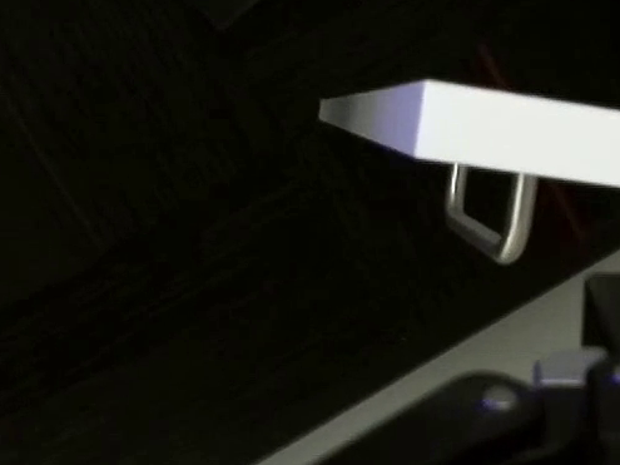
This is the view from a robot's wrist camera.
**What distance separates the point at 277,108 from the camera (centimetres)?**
That's 105.1 cm.

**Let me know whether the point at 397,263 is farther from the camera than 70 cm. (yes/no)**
Yes.

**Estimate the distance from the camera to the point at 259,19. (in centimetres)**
It's 103.7 cm away.

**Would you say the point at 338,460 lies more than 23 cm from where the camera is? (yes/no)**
No.

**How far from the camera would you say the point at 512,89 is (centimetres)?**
Roughly 105.8 cm.

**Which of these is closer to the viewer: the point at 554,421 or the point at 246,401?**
It looks like the point at 554,421 is nearer.

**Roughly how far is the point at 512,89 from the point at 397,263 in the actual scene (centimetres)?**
approx 24.7 cm

